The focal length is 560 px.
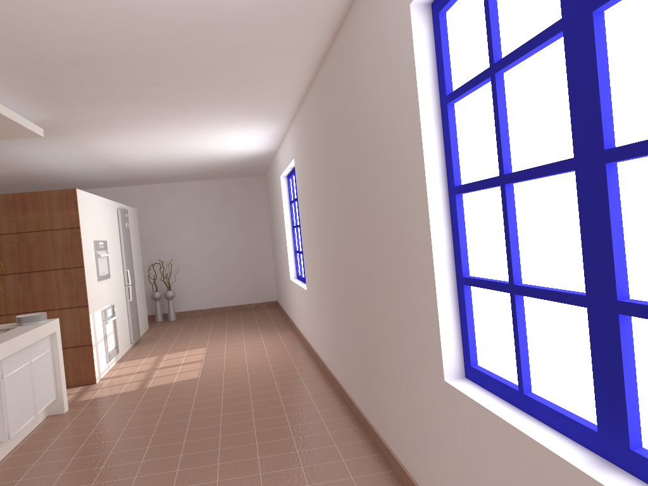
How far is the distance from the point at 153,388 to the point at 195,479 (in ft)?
7.69

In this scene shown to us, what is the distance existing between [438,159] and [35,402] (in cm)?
367

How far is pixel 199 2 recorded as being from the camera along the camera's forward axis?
9.05ft

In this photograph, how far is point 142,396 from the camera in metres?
5.06

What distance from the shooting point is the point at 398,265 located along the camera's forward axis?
259cm

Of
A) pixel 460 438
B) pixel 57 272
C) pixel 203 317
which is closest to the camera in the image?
pixel 460 438

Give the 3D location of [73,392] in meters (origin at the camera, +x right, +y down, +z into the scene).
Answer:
(-2.44, 1.45, 5.47)

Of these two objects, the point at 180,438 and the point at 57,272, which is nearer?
the point at 180,438

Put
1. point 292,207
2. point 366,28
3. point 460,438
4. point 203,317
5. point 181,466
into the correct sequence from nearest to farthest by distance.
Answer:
point 460,438 → point 366,28 → point 181,466 → point 292,207 → point 203,317

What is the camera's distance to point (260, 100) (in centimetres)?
482

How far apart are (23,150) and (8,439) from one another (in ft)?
11.4

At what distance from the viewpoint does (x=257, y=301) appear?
1067 cm

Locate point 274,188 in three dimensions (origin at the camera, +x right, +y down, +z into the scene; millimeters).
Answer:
(-789, -860, 8916)

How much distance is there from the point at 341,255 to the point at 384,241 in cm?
116

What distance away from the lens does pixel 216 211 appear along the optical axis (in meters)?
10.5

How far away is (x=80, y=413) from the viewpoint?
470 cm

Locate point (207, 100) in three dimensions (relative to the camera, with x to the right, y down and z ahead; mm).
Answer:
(-962, -1183, 4651)

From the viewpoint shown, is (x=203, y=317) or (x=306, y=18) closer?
(x=306, y=18)

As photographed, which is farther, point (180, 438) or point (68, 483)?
point (180, 438)

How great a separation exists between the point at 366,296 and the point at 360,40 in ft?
4.67

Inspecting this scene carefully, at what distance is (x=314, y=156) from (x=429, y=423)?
9.19 feet

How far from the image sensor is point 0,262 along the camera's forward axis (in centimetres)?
557

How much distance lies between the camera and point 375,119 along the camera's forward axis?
2.73 metres
